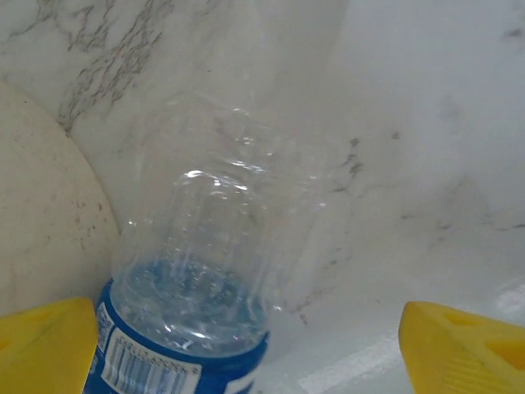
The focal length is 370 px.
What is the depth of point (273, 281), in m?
0.16
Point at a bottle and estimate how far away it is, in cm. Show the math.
Pixel: (220, 220)
Endpoints: (120, 242), (281, 284)
Apparent span = √((281 − 120)² + (284 − 242)²) = 166 px
Physical span ≈ 7.9 cm
Depth = focal length × physical span ÷ apparent span = 370 × 7.9 ÷ 166 = 17.6 cm
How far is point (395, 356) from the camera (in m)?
0.16
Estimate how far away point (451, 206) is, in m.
0.14
